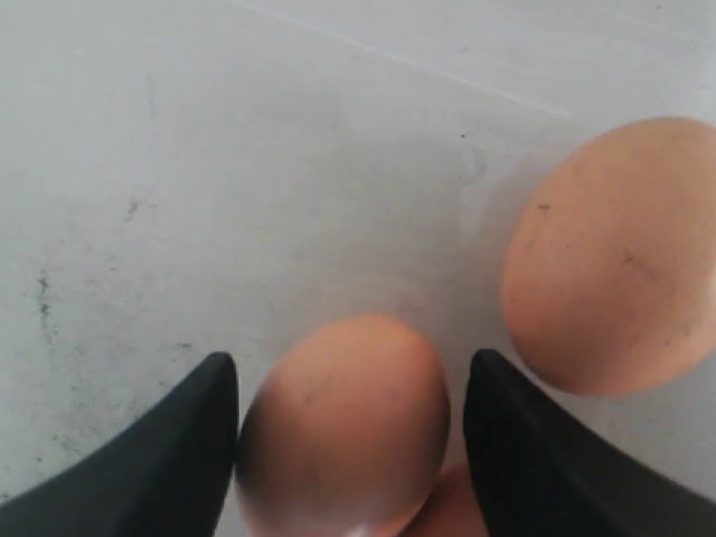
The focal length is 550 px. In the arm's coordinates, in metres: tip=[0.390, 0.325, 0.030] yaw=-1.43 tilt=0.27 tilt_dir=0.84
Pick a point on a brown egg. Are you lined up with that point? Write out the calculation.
Brown egg: at (344, 435)
Going straight down, the gripper lands at: (354, 392)
Error right in the picture ≈ 0.002 m
Error up in the picture ≈ 0.001 m
Picture right, in the arm's axes = (cos(yaw), sin(yaw)) = (cos(-1.43), sin(-1.43)) = (0.140, -0.990)
Picture up, in the arm's axes = (-sin(yaw), cos(yaw)) = (0.990, 0.140)
Move = error right · picture right + error up · picture up = 0.002 · (0.140, -0.990) + 0.001 · (0.990, 0.140) = (0.001, -0.002) m
New position = tip + move = (0.390, 0.325) + (0.001, -0.002) = (0.391, 0.323) m
Distance to move = √(0.001² + (-0.002)²) = 0.002 m
Lined up (within 0.02 m)? 0.002 < 0.02, so yes
